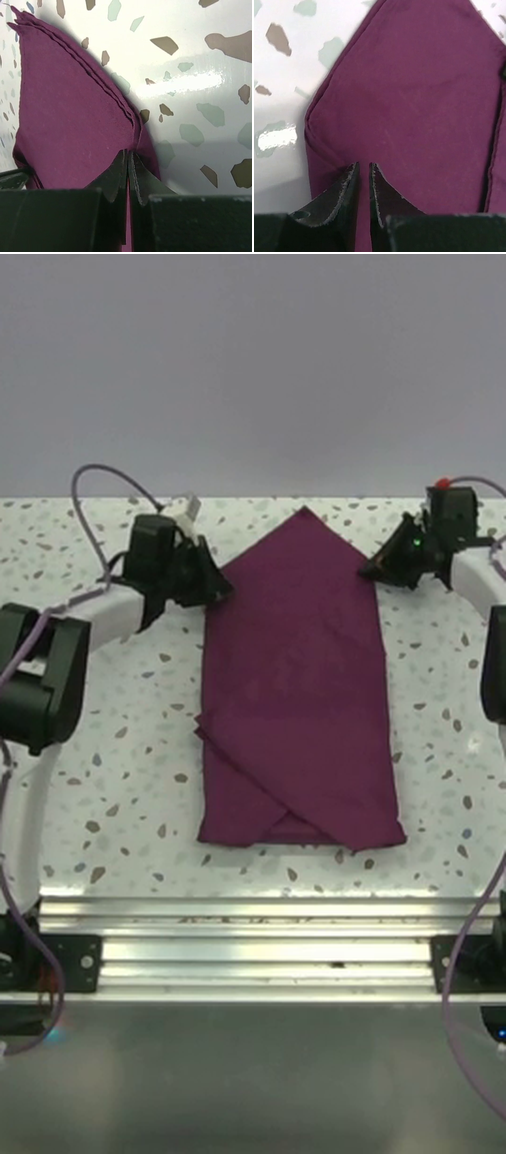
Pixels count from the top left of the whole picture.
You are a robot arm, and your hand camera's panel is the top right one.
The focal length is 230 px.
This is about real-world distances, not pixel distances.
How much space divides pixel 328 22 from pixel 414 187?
0.138 m

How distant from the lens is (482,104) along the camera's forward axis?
0.243 metres

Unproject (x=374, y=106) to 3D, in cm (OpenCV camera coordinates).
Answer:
(-0.4, -1.4, 16.8)

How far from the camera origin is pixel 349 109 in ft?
0.513

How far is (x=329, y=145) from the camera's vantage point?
5.82 inches

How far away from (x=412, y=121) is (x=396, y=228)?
0.158m

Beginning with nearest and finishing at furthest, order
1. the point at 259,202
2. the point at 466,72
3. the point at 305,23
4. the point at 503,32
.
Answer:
1. the point at 259,202
2. the point at 305,23
3. the point at 466,72
4. the point at 503,32

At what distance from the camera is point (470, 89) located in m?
0.233

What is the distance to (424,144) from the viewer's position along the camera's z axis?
192mm

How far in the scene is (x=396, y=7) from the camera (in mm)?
187

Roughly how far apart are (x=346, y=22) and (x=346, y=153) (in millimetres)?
94

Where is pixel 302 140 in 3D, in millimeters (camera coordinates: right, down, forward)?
(-49, 9, 143)

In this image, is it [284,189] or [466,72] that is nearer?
[284,189]

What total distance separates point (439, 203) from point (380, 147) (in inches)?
3.08

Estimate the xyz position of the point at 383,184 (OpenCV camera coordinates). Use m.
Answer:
(0.002, 0.026, 0.103)

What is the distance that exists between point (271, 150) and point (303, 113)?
30 mm

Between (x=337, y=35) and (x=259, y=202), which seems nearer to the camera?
(x=259, y=202)

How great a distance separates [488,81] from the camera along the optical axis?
25.2 centimetres

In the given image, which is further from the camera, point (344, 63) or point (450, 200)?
point (450, 200)

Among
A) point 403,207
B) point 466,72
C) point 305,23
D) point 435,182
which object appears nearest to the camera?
point 403,207

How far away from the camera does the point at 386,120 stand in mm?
173

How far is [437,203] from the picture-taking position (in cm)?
19.7

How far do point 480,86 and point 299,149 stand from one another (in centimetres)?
19.4
